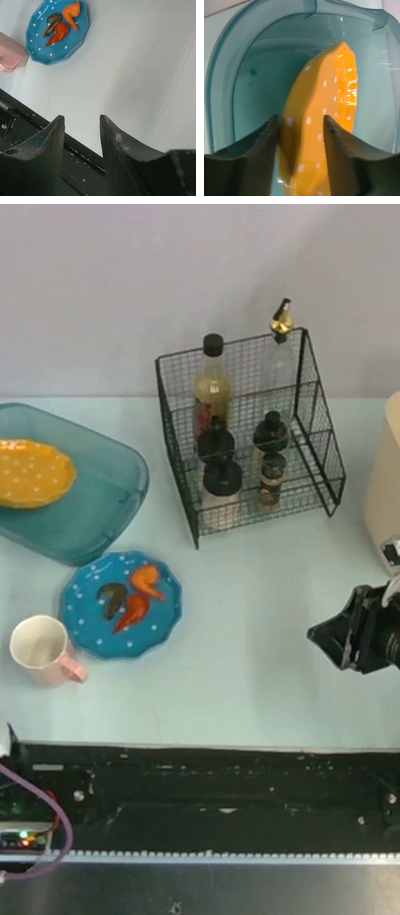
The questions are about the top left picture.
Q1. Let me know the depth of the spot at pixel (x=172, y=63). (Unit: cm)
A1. About 33 centimeters from the camera.

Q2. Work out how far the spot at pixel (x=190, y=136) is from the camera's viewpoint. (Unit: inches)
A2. 12 inches, roughly.

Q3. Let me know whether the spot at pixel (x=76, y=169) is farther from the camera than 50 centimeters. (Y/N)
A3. N

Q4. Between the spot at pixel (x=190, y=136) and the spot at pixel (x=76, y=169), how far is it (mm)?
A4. Estimated: 228 millimeters.

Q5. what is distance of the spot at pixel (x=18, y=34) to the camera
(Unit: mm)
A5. 530 millimeters or so.

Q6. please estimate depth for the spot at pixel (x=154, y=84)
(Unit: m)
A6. 0.34 meters from the camera.

